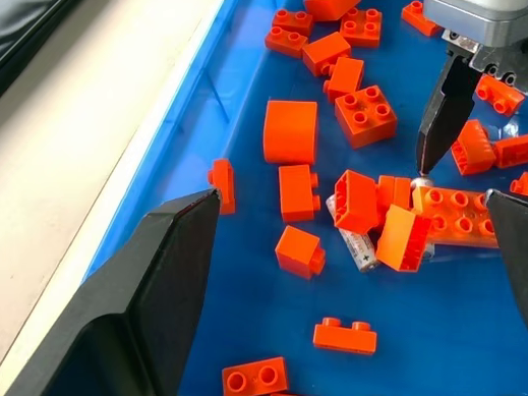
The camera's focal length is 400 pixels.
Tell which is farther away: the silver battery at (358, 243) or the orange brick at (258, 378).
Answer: silver battery
